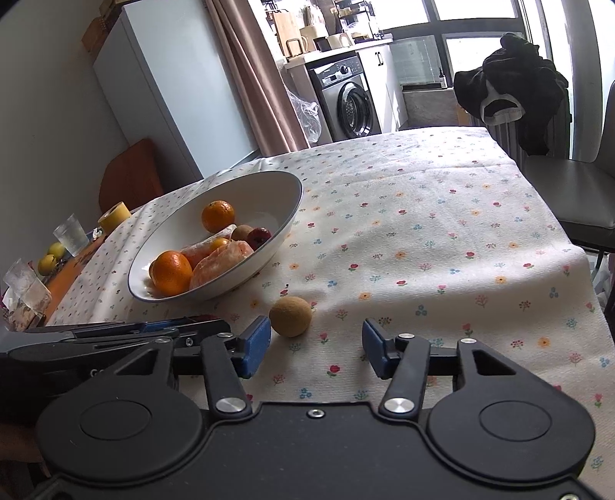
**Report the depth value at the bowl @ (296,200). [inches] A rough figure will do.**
10 inches.

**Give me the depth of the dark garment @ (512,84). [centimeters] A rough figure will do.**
66 centimeters.

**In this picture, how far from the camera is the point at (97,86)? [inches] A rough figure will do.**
36 inches.

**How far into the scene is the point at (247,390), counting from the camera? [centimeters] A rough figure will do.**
16 centimeters.

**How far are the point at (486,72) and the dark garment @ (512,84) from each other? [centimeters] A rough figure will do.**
12 centimeters.

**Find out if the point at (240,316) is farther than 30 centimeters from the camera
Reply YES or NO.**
NO.

